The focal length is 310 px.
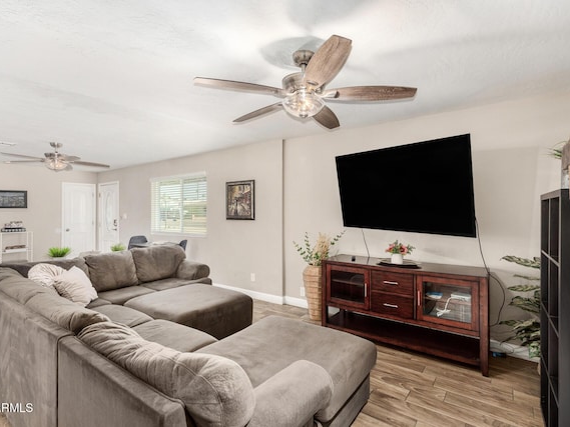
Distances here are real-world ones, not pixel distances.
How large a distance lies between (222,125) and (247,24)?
1.98 m

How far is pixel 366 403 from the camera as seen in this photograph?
209 centimetres

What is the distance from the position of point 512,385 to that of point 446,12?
8.55 feet

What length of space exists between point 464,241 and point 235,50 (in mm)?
2675

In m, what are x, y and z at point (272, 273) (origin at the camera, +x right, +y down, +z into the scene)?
(-0.17, 0.85, 4.37)

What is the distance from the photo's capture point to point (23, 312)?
1.59 m

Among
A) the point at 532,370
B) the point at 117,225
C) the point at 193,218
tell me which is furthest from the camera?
the point at 117,225

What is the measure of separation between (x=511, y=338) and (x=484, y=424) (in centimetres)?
105

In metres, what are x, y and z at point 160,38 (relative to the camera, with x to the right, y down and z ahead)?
(-0.72, -1.01, 1.78)

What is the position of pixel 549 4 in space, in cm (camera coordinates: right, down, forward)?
(127, -101, 150)

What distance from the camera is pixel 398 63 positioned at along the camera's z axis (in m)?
2.12

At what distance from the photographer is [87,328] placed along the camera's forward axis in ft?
4.30

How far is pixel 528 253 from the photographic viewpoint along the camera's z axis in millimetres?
2739

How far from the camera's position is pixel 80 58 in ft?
6.60

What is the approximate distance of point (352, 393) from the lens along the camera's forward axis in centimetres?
180

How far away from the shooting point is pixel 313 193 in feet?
13.3

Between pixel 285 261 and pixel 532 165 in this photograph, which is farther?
pixel 285 261

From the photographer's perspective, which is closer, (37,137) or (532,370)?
(532,370)

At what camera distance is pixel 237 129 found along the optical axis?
3751mm

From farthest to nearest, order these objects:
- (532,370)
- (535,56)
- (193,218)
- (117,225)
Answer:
1. (117,225)
2. (193,218)
3. (532,370)
4. (535,56)

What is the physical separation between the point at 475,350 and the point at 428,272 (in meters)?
0.76

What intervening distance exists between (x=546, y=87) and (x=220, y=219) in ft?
13.7
